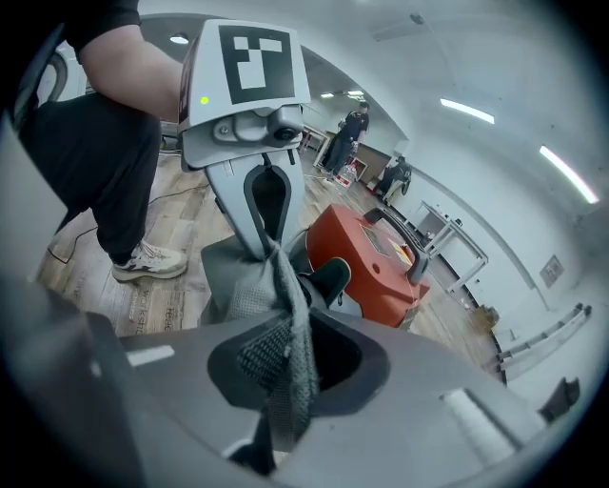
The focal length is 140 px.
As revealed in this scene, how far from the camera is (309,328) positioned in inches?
3.63

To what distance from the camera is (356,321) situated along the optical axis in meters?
0.080

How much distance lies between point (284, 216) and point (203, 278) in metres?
0.475

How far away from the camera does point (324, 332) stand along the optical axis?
7.9 centimetres

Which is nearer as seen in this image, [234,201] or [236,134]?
[236,134]

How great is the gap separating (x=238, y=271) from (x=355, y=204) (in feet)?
7.636

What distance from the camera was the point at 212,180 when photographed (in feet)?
0.319

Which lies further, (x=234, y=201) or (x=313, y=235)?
(x=313, y=235)

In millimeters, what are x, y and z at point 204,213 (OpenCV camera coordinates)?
(-521, -129, 652)

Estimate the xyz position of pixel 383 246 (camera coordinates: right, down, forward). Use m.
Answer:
(0.126, 0.012, 0.213)

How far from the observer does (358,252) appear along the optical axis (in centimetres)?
14.8

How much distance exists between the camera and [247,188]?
0.119 meters

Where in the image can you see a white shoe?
[147, 259]

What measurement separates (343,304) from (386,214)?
18.0 cm

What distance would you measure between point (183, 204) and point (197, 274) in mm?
442

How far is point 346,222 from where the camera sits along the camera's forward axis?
0.191 meters

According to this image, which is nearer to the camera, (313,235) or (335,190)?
(313,235)

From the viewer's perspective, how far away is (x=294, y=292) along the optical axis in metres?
0.116
